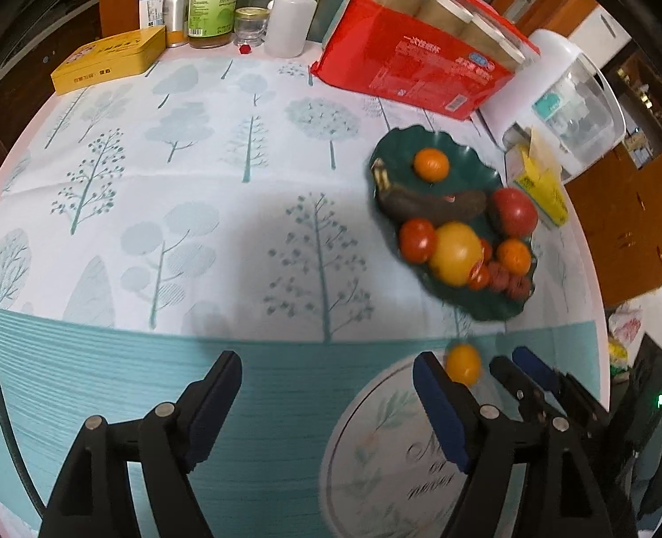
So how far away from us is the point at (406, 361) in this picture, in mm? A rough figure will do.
207mm
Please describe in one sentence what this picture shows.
Black robotic grippers extend over a table with a tree-patterned cloth, on which there are assorted fruits and vegetables, some on a dish, along with packages and containers.
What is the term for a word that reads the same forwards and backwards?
A palindrome
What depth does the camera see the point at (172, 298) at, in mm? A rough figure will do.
171mm
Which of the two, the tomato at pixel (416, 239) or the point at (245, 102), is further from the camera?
the point at (245, 102)
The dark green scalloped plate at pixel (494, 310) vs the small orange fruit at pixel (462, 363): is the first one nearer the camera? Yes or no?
no
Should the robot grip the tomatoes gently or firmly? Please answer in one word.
Gently
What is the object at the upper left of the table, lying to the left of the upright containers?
It is a yellow box.
